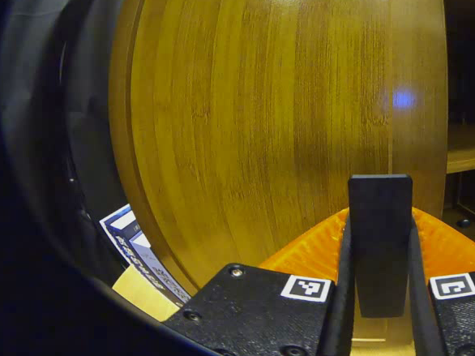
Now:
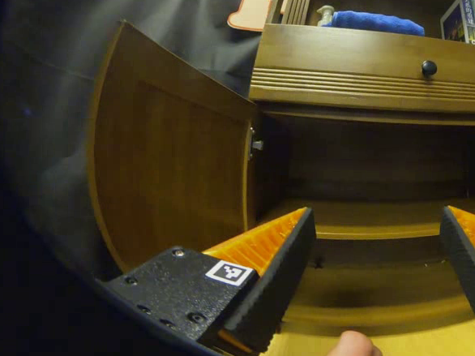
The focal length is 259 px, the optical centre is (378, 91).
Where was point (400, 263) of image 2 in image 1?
hidden
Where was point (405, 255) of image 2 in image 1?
hidden
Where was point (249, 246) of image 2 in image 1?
on the gripper
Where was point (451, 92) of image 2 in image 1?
out of view
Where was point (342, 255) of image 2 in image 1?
hidden
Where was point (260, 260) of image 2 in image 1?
on the gripper
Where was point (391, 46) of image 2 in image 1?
out of view
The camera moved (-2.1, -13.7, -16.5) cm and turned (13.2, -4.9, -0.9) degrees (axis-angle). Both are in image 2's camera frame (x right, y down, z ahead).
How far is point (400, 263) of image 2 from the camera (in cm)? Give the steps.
Match in image 1: hidden, so can't triangulate
Depth ≈ 66.6 cm
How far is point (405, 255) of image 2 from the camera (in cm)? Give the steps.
Match in image 1: hidden, so can't triangulate
Depth ≈ 67.4 cm
